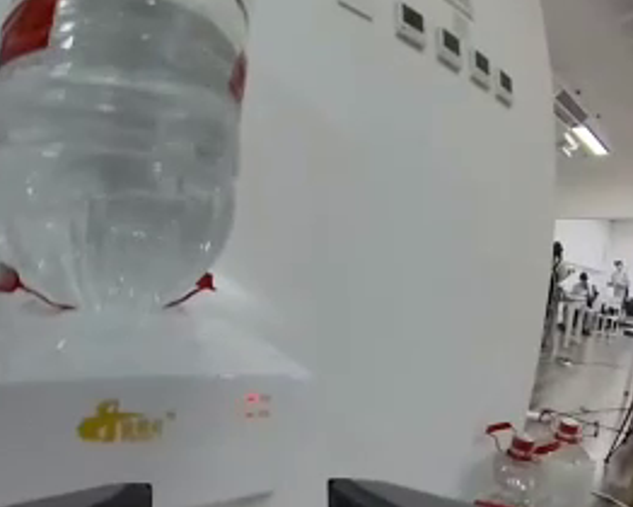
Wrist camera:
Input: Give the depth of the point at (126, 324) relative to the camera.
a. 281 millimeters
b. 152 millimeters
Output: a. 281 millimeters
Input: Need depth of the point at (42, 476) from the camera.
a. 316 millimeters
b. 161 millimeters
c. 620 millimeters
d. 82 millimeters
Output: b. 161 millimeters
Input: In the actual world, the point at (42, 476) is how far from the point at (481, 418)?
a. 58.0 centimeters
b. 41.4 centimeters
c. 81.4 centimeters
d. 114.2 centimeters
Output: d. 114.2 centimeters
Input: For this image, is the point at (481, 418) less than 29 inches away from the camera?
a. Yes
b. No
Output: b. No
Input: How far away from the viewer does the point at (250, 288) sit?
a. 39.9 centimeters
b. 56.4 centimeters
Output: b. 56.4 centimeters
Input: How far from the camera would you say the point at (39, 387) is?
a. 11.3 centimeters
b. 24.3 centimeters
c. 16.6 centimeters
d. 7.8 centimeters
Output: c. 16.6 centimeters
